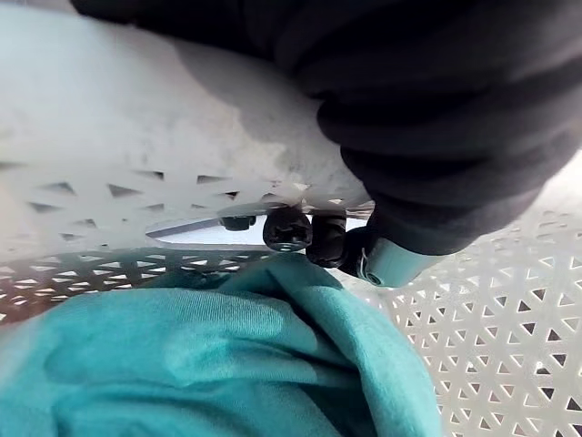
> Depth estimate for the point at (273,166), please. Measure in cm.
about 8 cm
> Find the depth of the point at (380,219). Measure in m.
about 0.09 m
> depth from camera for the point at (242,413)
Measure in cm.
about 9 cm
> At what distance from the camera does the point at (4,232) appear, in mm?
about 91 mm
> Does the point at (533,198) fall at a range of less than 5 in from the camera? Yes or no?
yes
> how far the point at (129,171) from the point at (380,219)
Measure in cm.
about 7 cm
